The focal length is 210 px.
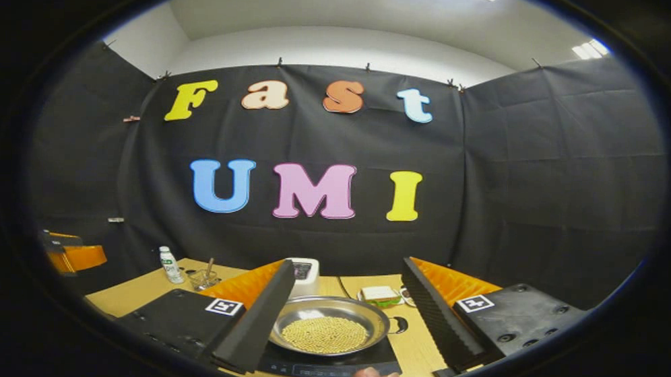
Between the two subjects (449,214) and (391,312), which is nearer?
(391,312)

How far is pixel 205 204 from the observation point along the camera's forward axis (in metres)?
0.83

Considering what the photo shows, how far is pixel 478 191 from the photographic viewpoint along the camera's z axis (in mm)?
807

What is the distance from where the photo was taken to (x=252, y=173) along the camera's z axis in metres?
0.84

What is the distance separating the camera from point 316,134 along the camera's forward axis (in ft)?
2.77

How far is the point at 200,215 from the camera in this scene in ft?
2.74

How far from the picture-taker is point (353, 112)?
86.0 cm

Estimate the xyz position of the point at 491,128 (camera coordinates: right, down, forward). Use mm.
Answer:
(757, -343, 719)

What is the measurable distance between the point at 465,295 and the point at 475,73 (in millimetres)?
1562

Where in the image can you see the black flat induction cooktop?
[324,363]

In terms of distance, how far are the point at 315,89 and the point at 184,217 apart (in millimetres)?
981

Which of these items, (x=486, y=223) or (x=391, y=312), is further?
(x=486, y=223)

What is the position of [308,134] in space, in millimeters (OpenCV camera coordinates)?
(-118, -263, 843)

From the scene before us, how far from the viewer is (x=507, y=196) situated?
648 millimetres

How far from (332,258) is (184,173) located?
0.87 metres

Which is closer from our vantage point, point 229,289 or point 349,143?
point 229,289

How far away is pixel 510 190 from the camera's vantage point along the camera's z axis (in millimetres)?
634

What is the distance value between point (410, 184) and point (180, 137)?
117.1cm
